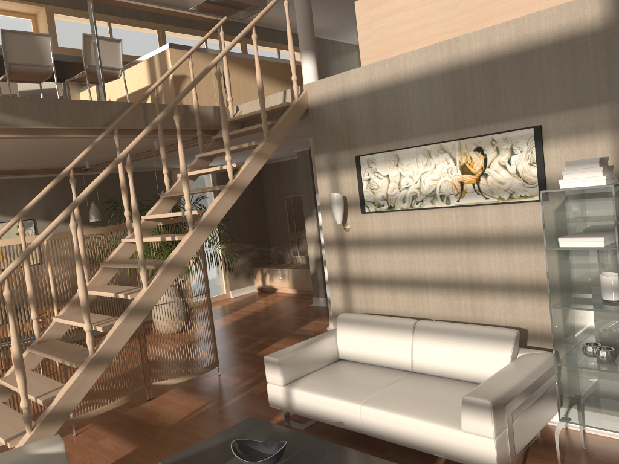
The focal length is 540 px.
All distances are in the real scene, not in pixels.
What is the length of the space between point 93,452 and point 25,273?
1.42 m

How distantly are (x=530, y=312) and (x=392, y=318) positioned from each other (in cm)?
95

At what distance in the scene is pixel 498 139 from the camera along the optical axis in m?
3.64

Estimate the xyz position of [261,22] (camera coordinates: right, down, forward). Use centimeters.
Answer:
(-93, -405, 1035)

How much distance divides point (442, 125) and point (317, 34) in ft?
27.6

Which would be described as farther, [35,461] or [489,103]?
[489,103]

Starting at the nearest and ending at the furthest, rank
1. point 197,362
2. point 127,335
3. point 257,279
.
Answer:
point 127,335 < point 197,362 < point 257,279

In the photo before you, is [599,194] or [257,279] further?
[257,279]

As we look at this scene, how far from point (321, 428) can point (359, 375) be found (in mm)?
519

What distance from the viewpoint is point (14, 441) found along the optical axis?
10.1ft

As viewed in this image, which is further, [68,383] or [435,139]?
[435,139]

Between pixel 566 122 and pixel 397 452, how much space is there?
2.35 m

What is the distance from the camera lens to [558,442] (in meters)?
2.98

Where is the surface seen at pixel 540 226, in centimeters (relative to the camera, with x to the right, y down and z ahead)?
(152, -4, 353)

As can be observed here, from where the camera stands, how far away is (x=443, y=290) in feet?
13.5

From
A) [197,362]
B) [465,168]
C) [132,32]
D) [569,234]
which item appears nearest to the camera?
[569,234]

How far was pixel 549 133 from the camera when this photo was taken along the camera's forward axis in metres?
3.42

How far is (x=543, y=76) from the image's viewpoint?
3402mm

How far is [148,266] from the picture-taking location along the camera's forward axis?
3800mm

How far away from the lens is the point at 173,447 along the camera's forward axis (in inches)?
154

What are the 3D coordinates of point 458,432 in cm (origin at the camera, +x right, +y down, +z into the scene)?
(80, 108, 288)

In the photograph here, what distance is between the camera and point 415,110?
13.3ft

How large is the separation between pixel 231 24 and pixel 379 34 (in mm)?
6311
